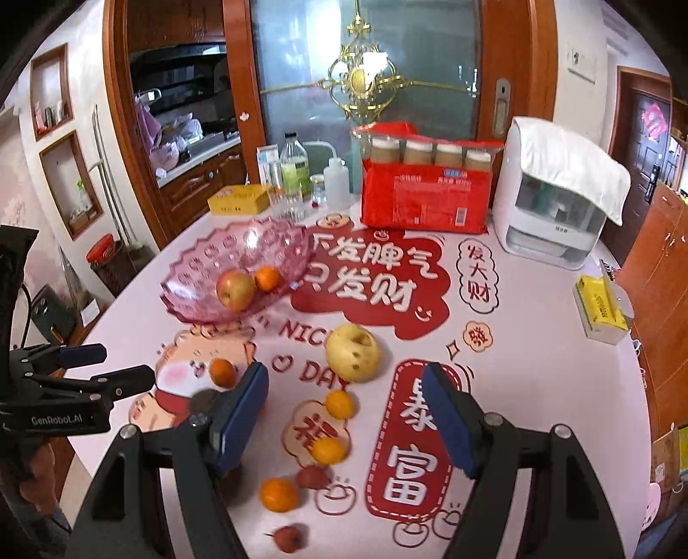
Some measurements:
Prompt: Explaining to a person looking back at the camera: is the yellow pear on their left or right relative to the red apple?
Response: left

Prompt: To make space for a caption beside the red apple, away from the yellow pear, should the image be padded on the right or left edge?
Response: left

